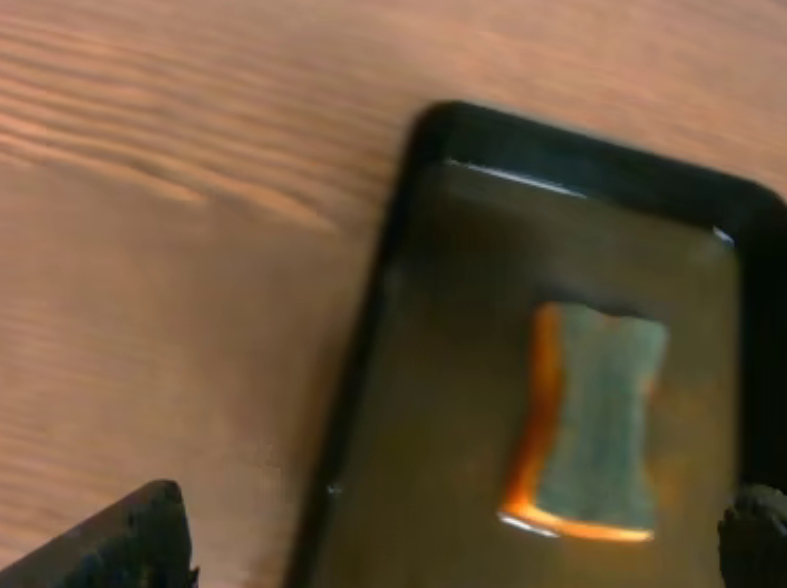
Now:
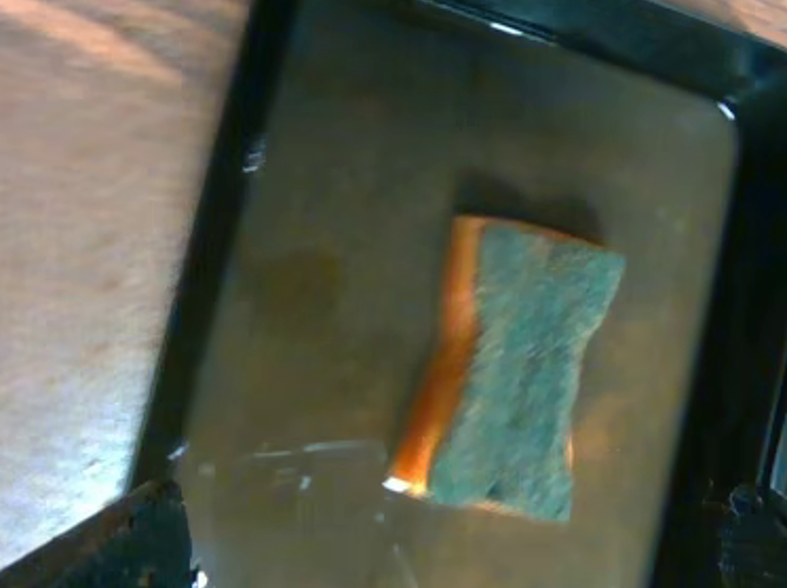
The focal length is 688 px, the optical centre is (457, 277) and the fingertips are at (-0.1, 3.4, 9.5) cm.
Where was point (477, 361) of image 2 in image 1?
[564, 403]
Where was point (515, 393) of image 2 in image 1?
[596, 428]
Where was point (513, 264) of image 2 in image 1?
[582, 331]
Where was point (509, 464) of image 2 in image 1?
[598, 483]
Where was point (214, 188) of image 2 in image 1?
[366, 295]
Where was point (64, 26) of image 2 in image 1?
[265, 197]
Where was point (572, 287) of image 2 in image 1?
[629, 346]
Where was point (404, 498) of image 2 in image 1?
[513, 530]
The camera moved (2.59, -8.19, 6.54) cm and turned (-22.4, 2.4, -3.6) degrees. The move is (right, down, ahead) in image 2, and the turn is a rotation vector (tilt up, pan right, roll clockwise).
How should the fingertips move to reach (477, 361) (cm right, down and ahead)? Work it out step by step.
Same point in image 1: (564, 403)
Lens distortion: small
Without the rotation = (564, 403) rotated by (22.4, -2.4, 3.6) degrees = (535, 136)
Shift in y = 136 - 361 = -225 px
Pixels from centre = 136 - 277 = -141 px
Depth = (focal length · move down - pixels from centre · move ahead) / shift = (688 · (-8.19) - (-141) · 6.54) / (-225) = (-5634.72 - (-922.14)) / (-225) = -4712.58 / (-225) = 20.9 cm
Right of the camera = (x - centre x) · depth / focal length = (477 - 457) · 20.9 / 688 = 0.6 cm
Down from the camera = (y - centre y) · depth / focal length = (361 - 277) · 20.9 / 688 = 2.6 cm
From the fingertips = (right, down, depth) - fingertips = (0.6, 2.6, 20.9) - (-0.1, 3.4, 9.5) = (0.7, -0.8, 11.4) cm
Would the fingertips close on that exact spot? no
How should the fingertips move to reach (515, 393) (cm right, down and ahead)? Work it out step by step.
Same point in image 1: (596, 428)
Lens distortion: small
Without the rotation = (596, 428) rotated by (22.4, -2.4, 3.6) degrees = (564, 163)
Shift in y = 163 - 393 = -230 px
Pixels from centre = 163 - 277 = -114 px
Depth = (focal length · move down - pixels from centre · move ahead) / shift = (688 · (-8.19) - (-114) · 6.54) / (-230) = (-5634.72 - (-745.56)) / (-230) = -4889.16 / (-230) = 21.3 cm
Right of the camera = (x - centre x) · depth / focal length = (515 - 457) · 21.3 / 688 = 1.8 cm
Down from the camera = (y - centre y) · depth / focal length = (393 - 277) · 21.3 / 688 = 3.6 cm
From the fingertips = (right, down, depth) - fingertips = (1.8, 3.6, 21.3) - (-0.1, 3.4, 9.5) = (1.9, 0.2, 11.8) cm
Would the fingertips close on that exact spot? no
